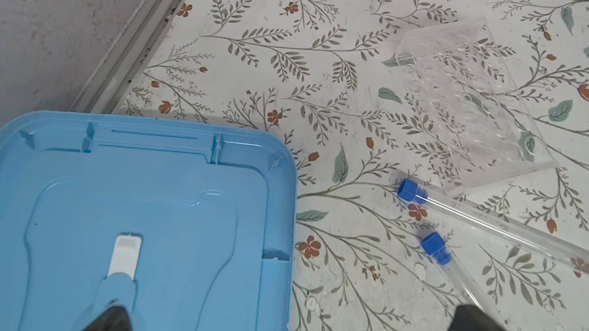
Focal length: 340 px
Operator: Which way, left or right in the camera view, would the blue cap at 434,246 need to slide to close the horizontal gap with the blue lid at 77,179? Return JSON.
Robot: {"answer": "left"}
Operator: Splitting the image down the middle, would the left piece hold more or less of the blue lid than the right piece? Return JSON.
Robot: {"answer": "more"}
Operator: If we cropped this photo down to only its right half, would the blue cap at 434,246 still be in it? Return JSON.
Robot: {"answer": "yes"}
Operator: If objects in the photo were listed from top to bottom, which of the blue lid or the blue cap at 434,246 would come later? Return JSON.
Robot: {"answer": "the blue cap"}
